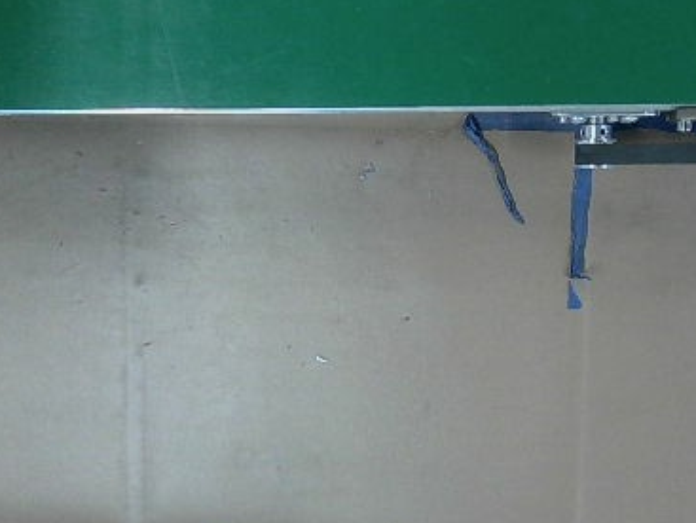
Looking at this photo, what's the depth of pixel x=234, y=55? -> 41.4 cm
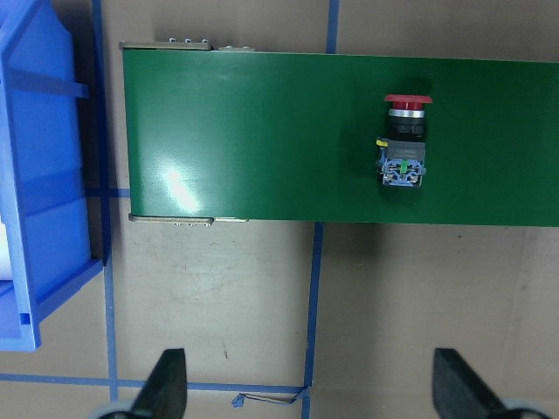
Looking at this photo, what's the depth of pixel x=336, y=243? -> 46.2 cm
